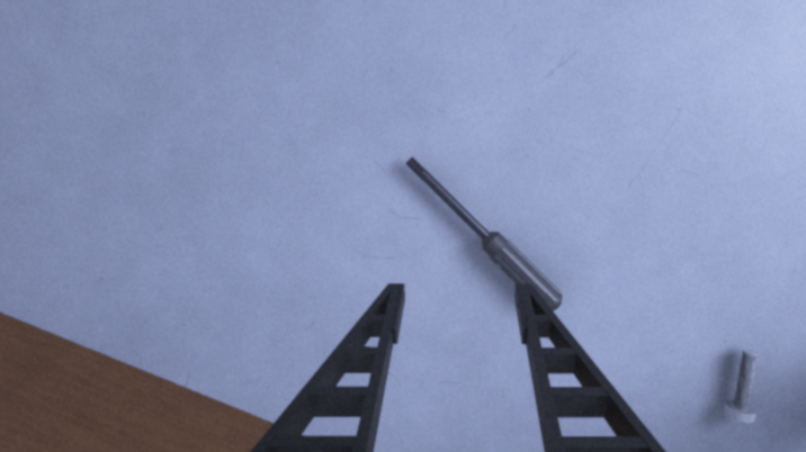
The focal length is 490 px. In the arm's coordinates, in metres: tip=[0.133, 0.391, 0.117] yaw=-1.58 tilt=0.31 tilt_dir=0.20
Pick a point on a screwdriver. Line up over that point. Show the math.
Screwdriver: pixel (495, 244)
Spot straight below the gripper: (478, 212)
Gap right in the image: about 0.011 m
Gap up in the image: about -0.016 m
Image right, in the arm's axes = (cos(yaw), sin(yaw)) = (cos(-1.58), sin(-1.58)) = (-0.009, -1.000)
Image up, in the arm's axes = (-sin(yaw), cos(yaw)) = (1.000, -0.009)
Move = gap right * image right + gap up * image up = 0.011 * (-0.009, -1.000) + (-0.016) * (1.000, -0.009) = (-0.016, -0.011) m
New position = tip + move = (0.133, 0.391) + (-0.016, -0.011) = (0.117, 0.380) m
Distance to move = sqrt((-0.016)^2 + (-0.011)^2) = 0.019 m
Lined up to begin with (within 0.02 m)? 0.019 < 0.02, so yes
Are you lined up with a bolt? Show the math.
Bolt: pixel (743, 390)
Spot straight below the gripper: (478, 212)
Gap right in the image: about 0.151 m
Gap up in the image: about -0.098 m
Image right, in the arm's axes = (cos(yaw), sin(yaw)) = (cos(-1.58), sin(-1.58)) = (-0.009, -1.000)
Image up, in the arm's axes = (-sin(yaw), cos(yaw)) = (1.000, -0.009)
Move = gap right * image right + gap up * image up = 0.151 * (-0.009, -1.000) + (-0.098) * (1.000, -0.009) = (-0.099, -0.150) m
New position = tip + move = (0.133, 0.391) + (-0.099, -0.150) = (0.034, 0.241) m
Distance to move = sqrt((-0.099)^2 + (-0.150)^2) = 0.180 m
Lined up (within 0.02 m)? 0.180 >= 0.02, so no
